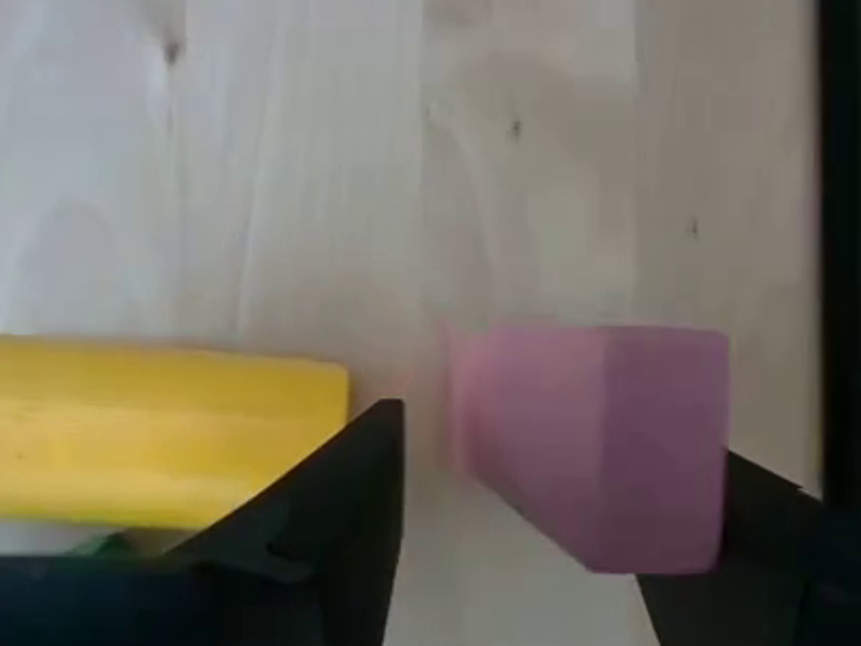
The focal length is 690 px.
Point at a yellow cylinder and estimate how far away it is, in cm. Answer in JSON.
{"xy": [135, 435], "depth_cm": 10.1}
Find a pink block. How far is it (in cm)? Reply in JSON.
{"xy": [619, 425], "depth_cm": 6.9}
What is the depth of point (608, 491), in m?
0.069
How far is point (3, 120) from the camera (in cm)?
12.6
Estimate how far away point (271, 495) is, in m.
0.073
